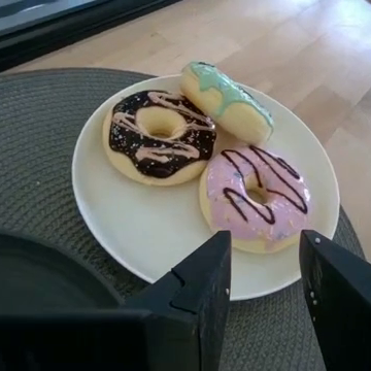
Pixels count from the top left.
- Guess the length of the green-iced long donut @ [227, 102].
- 3 inches.
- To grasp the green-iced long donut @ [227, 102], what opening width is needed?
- 1 inch.
